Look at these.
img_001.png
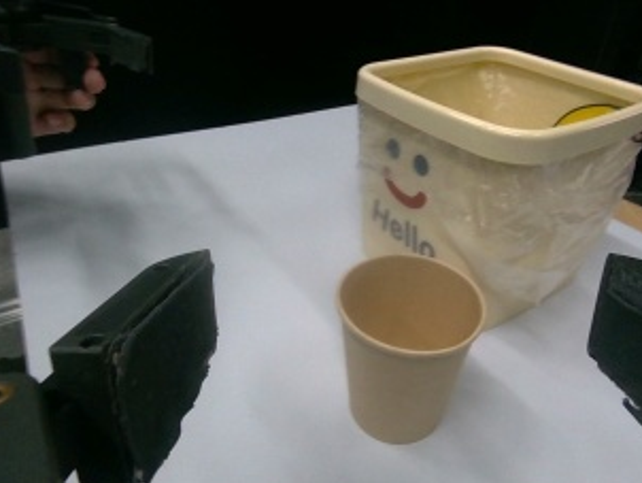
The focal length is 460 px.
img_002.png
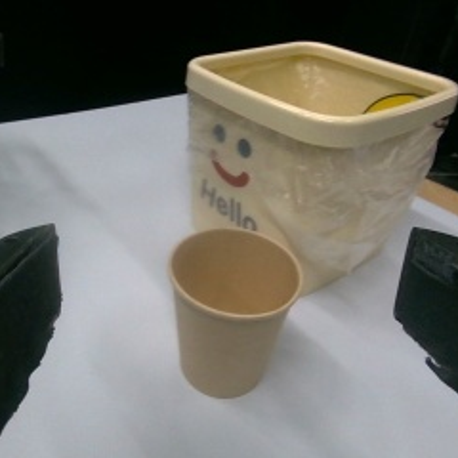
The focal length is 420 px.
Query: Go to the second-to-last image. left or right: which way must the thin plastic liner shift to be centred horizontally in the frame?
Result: Left.
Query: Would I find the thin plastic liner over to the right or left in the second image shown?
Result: Right.
